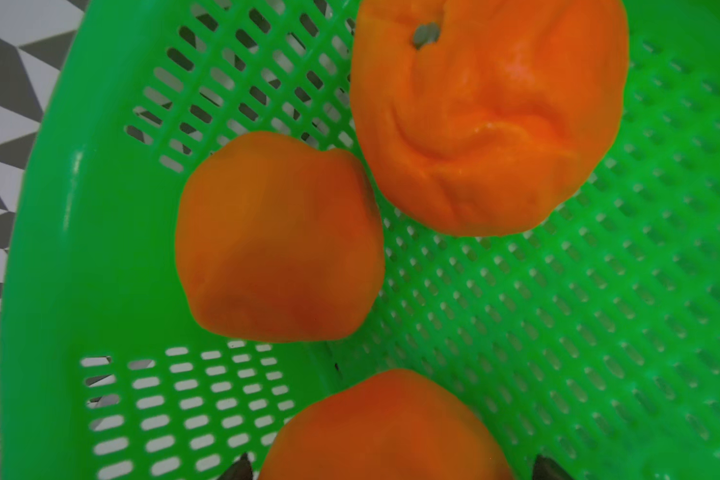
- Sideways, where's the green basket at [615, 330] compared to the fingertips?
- right: 7.7 cm
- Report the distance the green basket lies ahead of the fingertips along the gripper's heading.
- ~2.5 cm
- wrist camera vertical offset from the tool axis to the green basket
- up: 2.8 cm
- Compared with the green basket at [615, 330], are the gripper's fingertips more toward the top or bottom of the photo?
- bottom
